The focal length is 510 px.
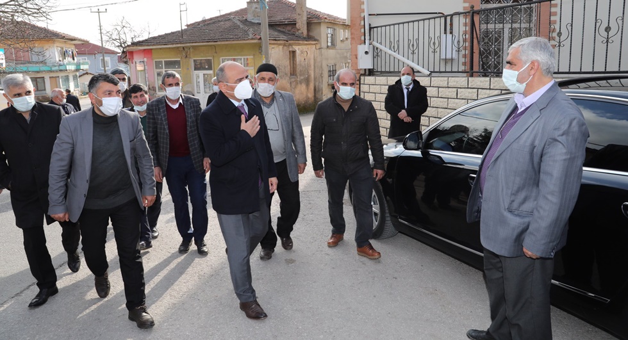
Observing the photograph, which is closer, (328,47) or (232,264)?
(232,264)

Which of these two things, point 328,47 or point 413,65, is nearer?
point 413,65

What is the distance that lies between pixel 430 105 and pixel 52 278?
7.17 meters

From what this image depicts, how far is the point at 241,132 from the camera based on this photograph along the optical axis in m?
3.78

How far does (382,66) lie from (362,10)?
1.41m

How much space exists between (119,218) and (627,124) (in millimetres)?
3543

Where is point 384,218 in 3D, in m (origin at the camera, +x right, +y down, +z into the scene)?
(0.76, 0.52, 5.43)

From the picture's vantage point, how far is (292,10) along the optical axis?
119 ft

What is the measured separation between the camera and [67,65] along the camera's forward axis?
54.6 m

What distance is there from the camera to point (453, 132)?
4.40m

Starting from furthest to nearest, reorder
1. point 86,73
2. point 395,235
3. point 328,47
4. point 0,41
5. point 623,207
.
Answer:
1. point 86,73
2. point 328,47
3. point 0,41
4. point 395,235
5. point 623,207

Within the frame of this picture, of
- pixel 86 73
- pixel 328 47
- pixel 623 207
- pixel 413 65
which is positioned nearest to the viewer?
pixel 623 207

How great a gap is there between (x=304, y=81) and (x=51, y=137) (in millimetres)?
27524

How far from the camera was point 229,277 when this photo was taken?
15.6 ft

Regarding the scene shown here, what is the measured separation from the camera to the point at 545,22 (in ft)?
35.1

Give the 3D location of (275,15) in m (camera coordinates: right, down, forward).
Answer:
(-2.67, -10.62, 35.03)

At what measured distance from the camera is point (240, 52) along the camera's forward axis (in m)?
29.8

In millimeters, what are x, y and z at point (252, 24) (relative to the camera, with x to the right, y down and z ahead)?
(-4053, -9534, 33375)

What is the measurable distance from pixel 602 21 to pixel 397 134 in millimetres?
5642

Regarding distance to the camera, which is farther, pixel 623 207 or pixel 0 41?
pixel 0 41

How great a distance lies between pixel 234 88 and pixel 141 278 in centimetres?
166

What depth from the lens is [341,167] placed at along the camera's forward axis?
16.7ft

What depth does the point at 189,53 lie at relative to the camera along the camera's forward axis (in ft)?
103
